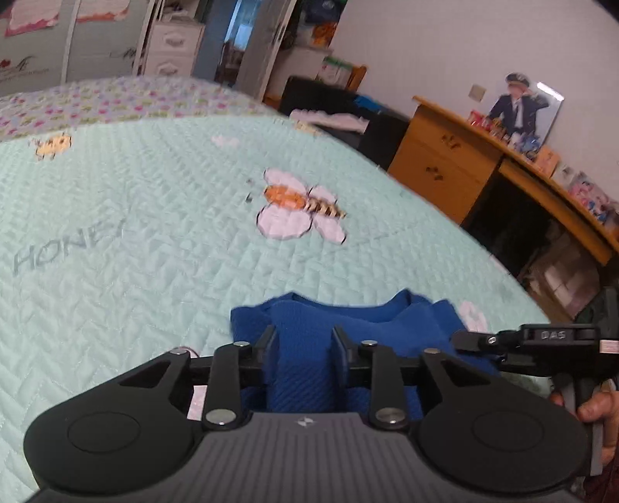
How far away from the viewer does point <243, 18> sit?
=> 311.7 centimetres
Estimate how far from the lens point <244, 183> is.
=> 36.3 centimetres
what depth is point <297, 100> at
=> 142.5 centimetres
If I'm looking through this camera, how far away is point <329, 24>?
=> 177.3 centimetres
what is distance of point <539, 236> to the camera
=> 92.5 centimetres
